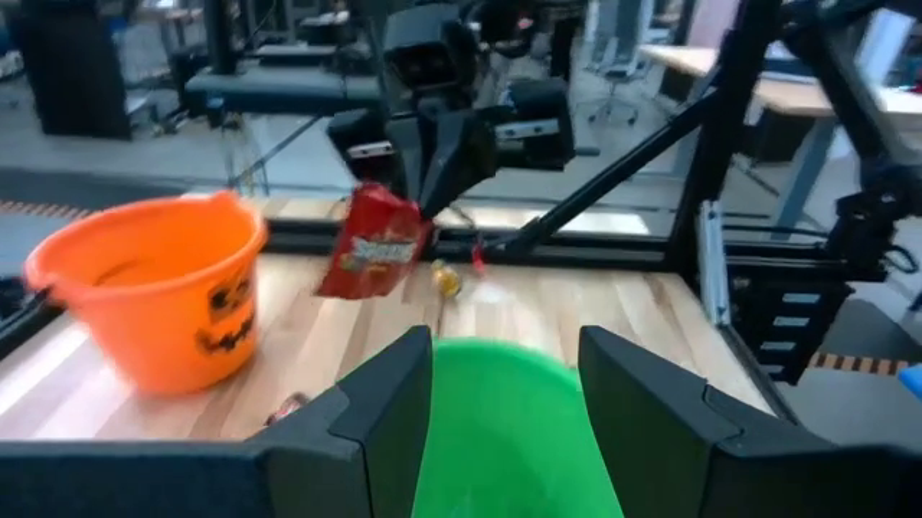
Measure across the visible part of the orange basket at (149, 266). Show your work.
Real size ≈ 17.7 cm
Opposite edges: (141, 202), (159, 394)
Apparent size = sqrt((159 - 141)^2 + (394 - 202)^2) = 193 px
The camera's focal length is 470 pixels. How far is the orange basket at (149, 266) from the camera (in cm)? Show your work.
Distance from the camera = focal length * real size / apparent size = 470 * 17.7 / 193 = 43.1 cm
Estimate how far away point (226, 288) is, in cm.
37.0
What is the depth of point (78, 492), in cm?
3.6
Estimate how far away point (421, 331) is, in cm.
10.2
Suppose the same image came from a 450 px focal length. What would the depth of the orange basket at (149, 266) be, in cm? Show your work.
Distance from the camera = focal length * real size / apparent size = 450 * 17.7 / 193 = 41.3 cm
